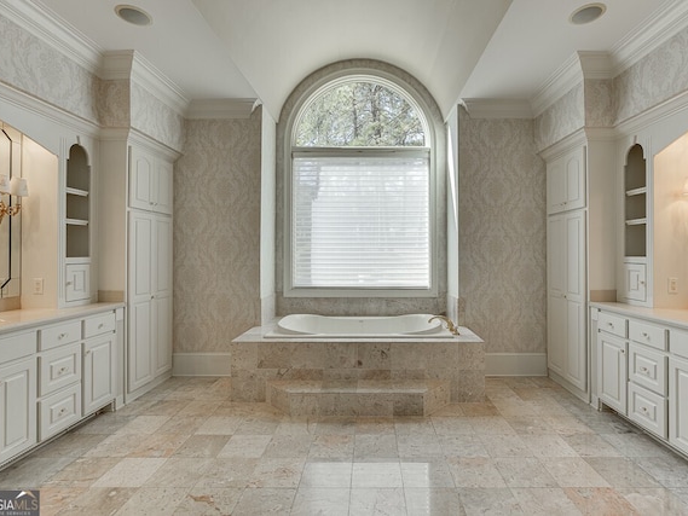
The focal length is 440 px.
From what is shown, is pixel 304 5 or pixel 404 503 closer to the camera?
pixel 404 503

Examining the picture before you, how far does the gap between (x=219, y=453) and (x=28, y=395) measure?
44.8 inches

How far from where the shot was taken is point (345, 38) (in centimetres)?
426

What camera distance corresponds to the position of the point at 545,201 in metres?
4.33

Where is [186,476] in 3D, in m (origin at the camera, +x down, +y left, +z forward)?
(1.18, 0.85, 2.39)

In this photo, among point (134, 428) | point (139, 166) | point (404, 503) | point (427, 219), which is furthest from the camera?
point (427, 219)

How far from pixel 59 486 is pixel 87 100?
263 cm

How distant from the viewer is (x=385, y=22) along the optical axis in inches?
155

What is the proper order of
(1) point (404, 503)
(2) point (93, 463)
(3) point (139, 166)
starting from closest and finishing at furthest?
(1) point (404, 503) < (2) point (93, 463) < (3) point (139, 166)

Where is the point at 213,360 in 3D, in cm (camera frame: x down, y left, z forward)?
(102, 130, 441)

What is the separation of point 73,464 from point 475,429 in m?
2.50

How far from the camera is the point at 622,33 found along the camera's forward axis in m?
3.03

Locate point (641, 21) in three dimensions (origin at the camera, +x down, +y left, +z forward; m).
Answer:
(-1.56, -1.96, 2.88)

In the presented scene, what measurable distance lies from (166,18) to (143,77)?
0.86m

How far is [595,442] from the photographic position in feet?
9.16

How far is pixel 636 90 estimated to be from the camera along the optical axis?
3151 millimetres

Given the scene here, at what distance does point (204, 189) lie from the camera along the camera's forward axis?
14.6 ft

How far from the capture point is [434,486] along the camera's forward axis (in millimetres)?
2262

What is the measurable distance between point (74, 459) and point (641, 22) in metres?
4.50

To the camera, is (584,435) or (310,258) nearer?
(584,435)

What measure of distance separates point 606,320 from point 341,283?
2517mm

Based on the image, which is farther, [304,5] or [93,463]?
[304,5]

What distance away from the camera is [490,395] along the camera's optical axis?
3737mm
